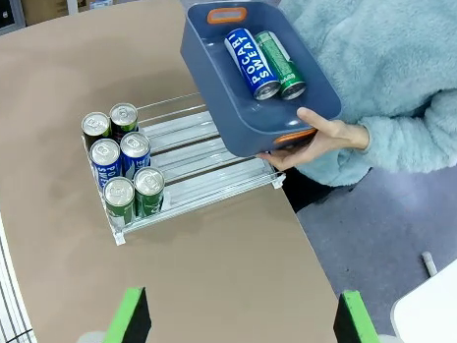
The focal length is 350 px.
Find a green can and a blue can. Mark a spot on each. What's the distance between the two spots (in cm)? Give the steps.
Green can: pixel (292, 83), depth ~ 57.2 cm
Blue can: pixel (263, 85), depth ~ 56.2 cm
Difference across the image ~ 5.0 cm
Depth difference = 57.2 - 56.2 = 1.0 cm
Distance = sqrt(difference across the image**2 + depth difference**2) = sqrt(5.0**2 + 1.0**2) = 5.1 cm
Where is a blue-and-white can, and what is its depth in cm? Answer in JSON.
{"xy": [135, 143], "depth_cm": 58.9}
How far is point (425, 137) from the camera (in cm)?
55.6
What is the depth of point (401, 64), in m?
0.506
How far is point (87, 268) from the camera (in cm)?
62.7
